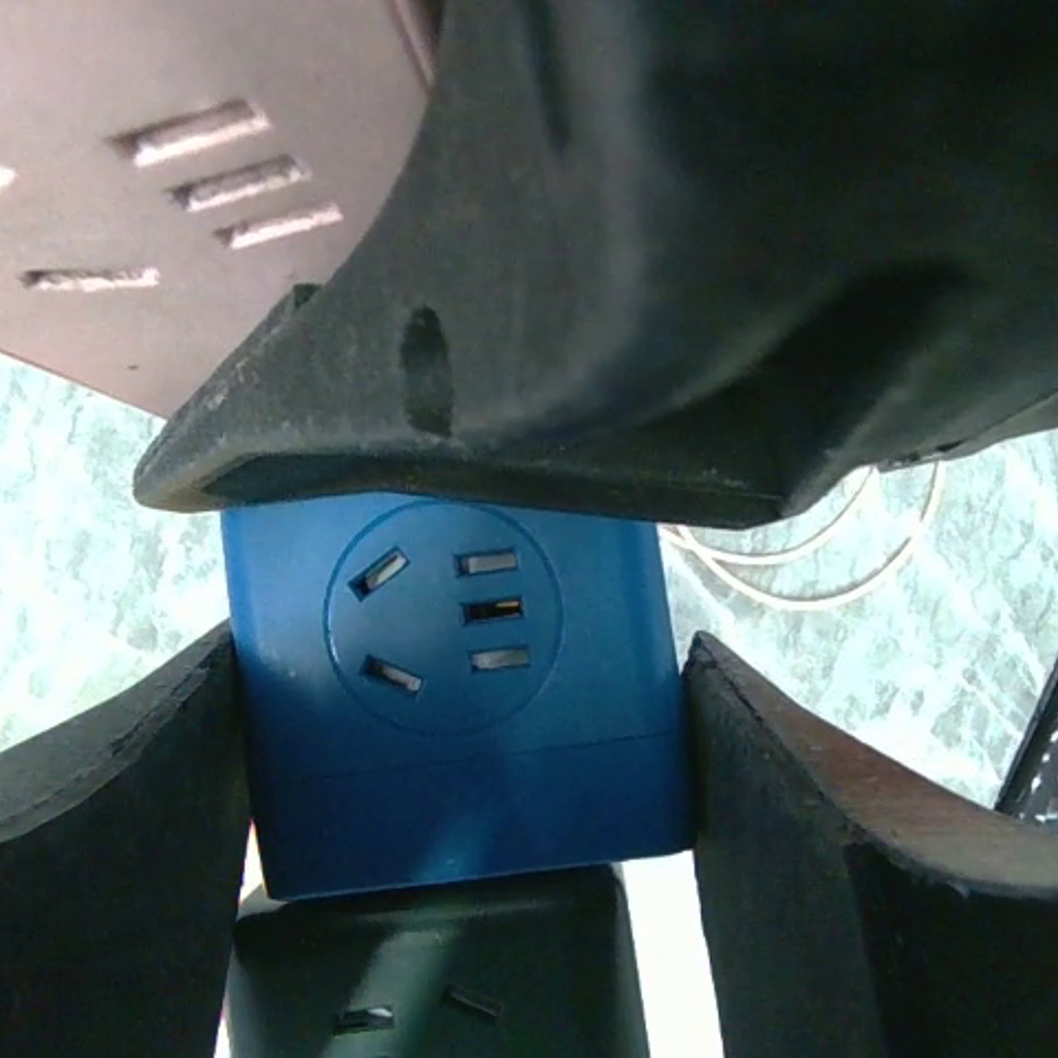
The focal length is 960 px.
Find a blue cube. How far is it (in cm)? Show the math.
Pixel: (452, 627)
Opposite edges: (246, 705), (673, 659)
Size in pixels = √((673 - 246)² + (705 - 659)²) = 429 px
Physical size ≈ 5.6 cm
Depth = focal length · physical size / size in pixels = 960 · 5.6 / 429 = 12.5 cm
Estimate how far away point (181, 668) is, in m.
0.120
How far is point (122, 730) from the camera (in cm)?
9.8
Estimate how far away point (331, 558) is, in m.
0.123
